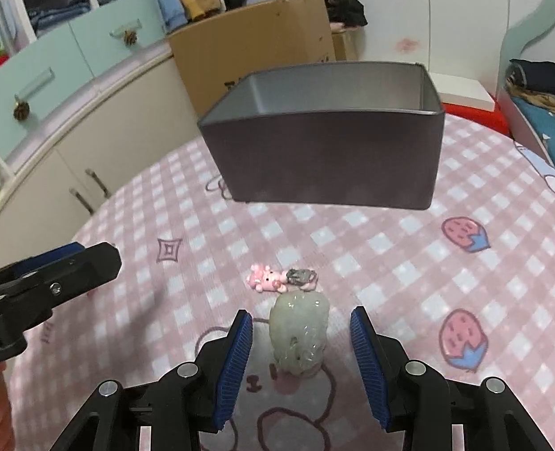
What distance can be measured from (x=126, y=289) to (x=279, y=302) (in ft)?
0.401

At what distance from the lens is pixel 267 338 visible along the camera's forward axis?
0.131 metres

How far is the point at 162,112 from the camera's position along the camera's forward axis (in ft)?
2.647

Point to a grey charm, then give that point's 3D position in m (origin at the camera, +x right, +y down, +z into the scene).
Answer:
(301, 275), at (0.013, 0.026, 0.143)

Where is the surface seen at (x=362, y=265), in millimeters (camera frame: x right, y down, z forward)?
(46, 21, 144)

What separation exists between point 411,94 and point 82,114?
2.473 ft

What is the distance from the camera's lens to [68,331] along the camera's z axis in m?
0.167

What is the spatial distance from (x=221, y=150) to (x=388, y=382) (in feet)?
0.511

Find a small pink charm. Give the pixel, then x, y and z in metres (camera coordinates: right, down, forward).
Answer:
[263,279], at (-0.007, 0.029, 0.147)

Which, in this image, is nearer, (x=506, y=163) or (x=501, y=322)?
(x=501, y=322)

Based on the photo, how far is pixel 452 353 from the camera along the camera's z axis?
99 mm

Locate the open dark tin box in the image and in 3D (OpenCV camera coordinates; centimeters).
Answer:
[326,165], at (2.8, -3.5, 15.6)

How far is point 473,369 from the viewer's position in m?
0.090

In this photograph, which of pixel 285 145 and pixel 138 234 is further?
pixel 138 234

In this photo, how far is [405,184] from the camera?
0.147 m

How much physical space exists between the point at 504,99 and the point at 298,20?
3.441 ft

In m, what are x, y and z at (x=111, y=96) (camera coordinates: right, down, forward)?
(-0.479, -0.379, 0.621)

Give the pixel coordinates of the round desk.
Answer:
[392,267]

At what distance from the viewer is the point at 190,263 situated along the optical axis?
0.177 m

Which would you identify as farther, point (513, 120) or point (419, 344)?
point (513, 120)

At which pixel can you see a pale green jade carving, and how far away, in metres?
(299, 332), 0.121 metres

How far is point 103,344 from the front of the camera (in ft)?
0.497
